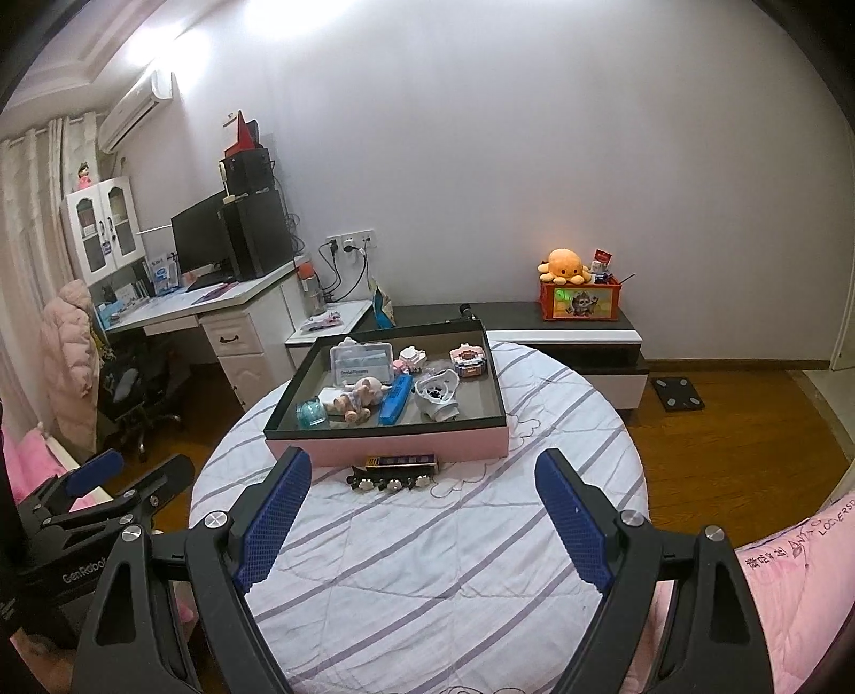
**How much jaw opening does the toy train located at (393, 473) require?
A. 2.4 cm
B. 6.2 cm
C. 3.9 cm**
C

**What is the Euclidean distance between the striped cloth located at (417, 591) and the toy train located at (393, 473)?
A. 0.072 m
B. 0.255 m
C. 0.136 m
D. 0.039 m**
C

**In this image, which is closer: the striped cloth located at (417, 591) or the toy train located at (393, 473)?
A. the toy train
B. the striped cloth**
B

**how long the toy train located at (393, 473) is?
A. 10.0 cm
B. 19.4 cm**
A

